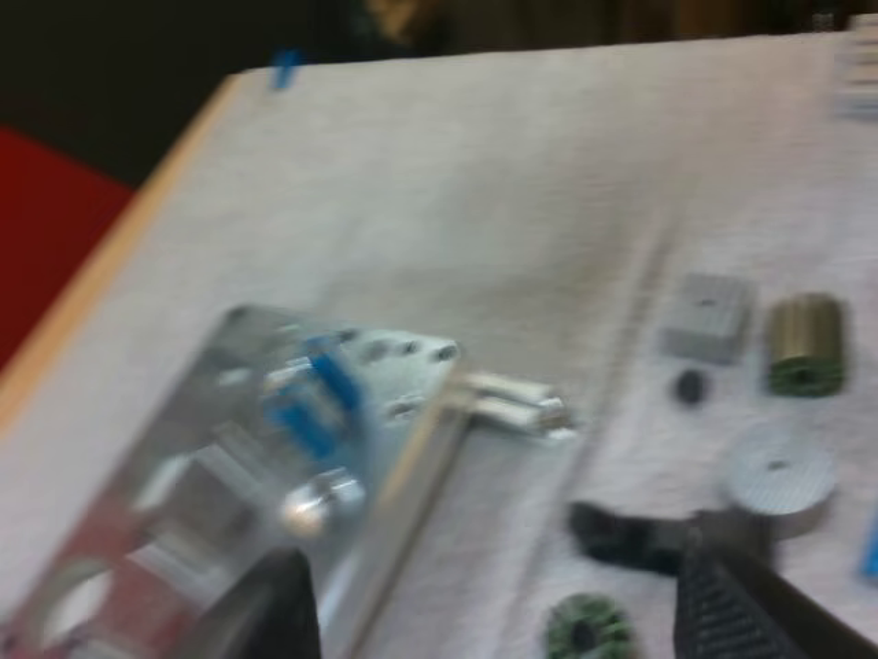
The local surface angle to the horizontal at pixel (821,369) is 88 degrees.
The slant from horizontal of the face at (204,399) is 2 degrees.
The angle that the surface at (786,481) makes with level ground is 6 degrees.
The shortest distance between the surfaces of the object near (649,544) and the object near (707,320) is 10 centimeters.
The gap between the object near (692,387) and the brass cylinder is 3 centimeters.
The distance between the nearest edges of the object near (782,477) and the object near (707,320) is 5 centimeters.
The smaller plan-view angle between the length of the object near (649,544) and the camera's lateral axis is 14 degrees.
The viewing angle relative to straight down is 44 degrees.
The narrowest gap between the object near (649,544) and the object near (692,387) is 8 centimeters.
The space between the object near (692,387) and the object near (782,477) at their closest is 4 centimeters.
